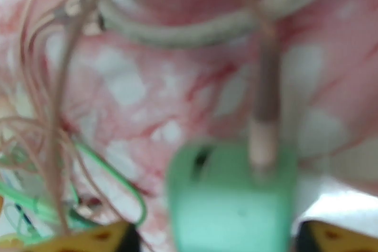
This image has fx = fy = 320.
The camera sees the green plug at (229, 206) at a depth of 8.8 cm.
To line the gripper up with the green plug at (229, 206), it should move 0.1 cm right and 1.3 cm up.
